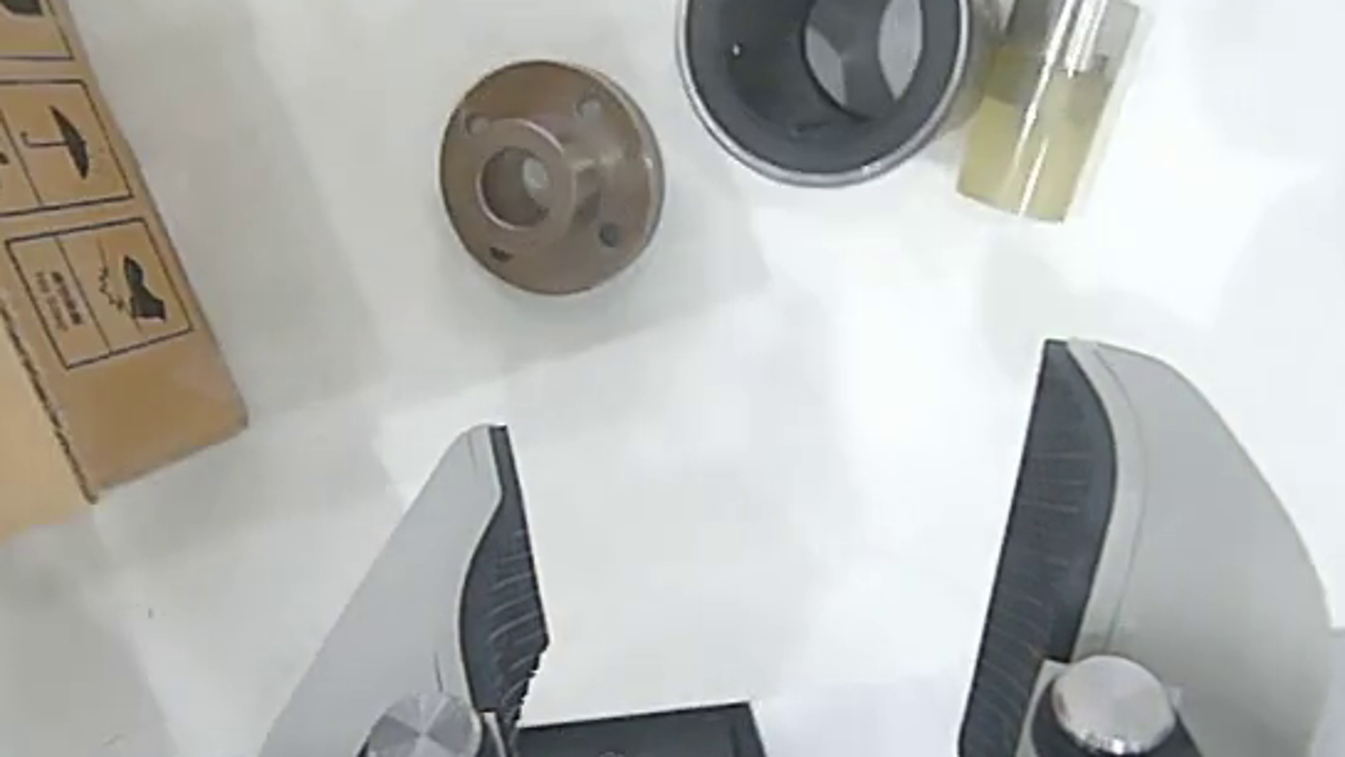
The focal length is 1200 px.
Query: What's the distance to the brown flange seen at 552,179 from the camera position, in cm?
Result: It's about 27.8 centimetres away.
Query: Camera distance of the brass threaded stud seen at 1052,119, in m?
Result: Looks like 0.248 metres.
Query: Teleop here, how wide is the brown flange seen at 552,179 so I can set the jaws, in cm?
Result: Roughly 5.5 centimetres.
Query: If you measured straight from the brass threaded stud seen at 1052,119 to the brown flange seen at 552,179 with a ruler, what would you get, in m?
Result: Straight line: 0.114 metres.
